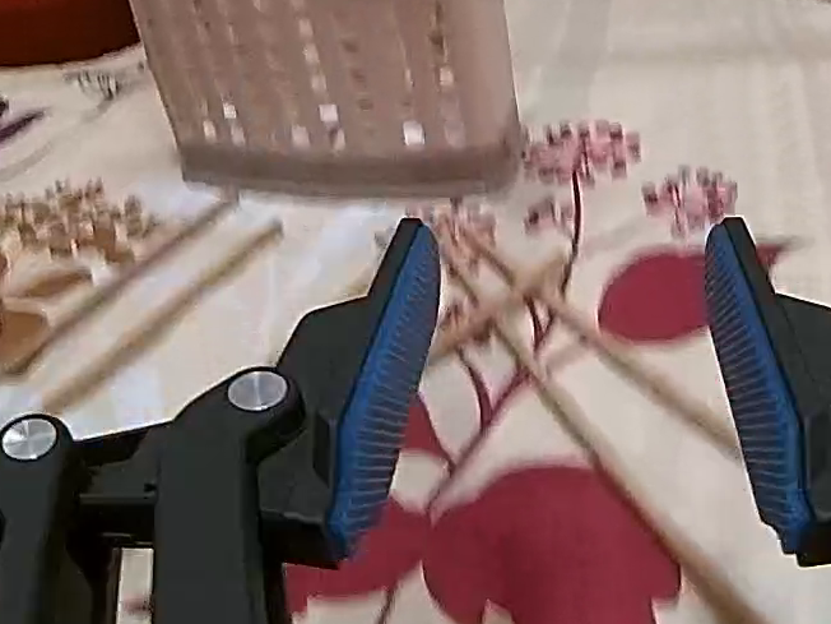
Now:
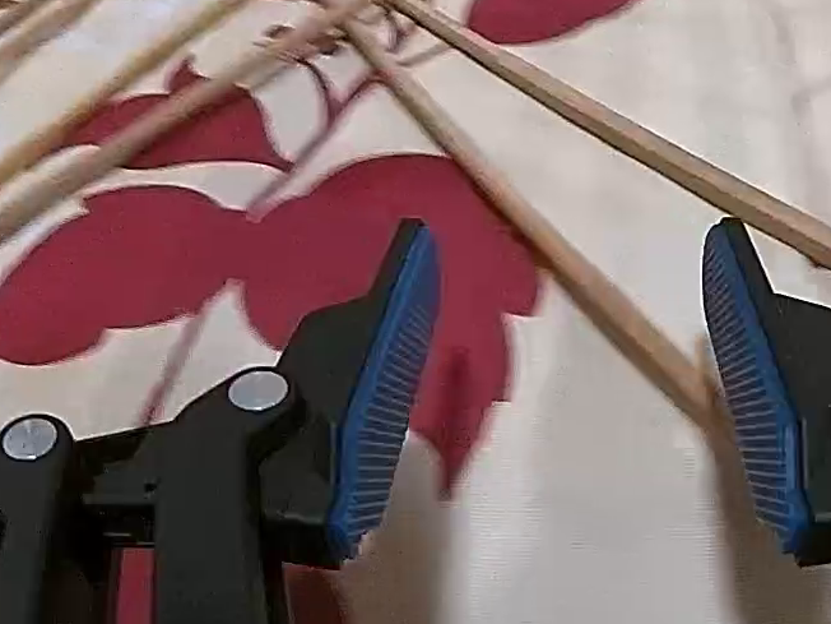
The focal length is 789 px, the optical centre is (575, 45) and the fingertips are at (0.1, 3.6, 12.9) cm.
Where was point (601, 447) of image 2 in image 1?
out of view
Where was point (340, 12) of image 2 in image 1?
[488, 306]
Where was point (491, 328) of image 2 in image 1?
[640, 617]
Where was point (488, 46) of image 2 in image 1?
[621, 346]
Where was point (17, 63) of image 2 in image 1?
[171, 315]
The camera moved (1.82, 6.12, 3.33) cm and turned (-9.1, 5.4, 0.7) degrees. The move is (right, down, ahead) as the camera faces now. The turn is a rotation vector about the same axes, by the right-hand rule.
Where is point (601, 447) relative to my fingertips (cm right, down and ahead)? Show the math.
In image 1: out of view, so can't triangulate
Depth by eye ≈ 12.6 cm
Right of the camera ≈ 0.5 cm
Down from the camera ≈ 7.1 cm
From the fingertips = (right, down, depth) - fingertips = (0.5, 7.1, 12.6) - (0.1, 3.6, 12.9) = (0.4, 3.5, -0.3) cm
If I closed now, would that point be between the fingertips? no
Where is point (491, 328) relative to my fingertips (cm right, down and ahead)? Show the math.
In image 1: (640, 617)
Lens distortion: too large to triangulate
Depth by eye ≈ 15.0 cm
Right of the camera ≈ -1.7 cm
Down from the camera ≈ 5.7 cm
From the fingertips = (right, down, depth) - fingertips = (-1.7, 5.7, 15.0) - (0.1, 3.6, 12.9) = (-1.8, 2.1, 2.1) cm
If I closed now, would that point be between the fingertips? no
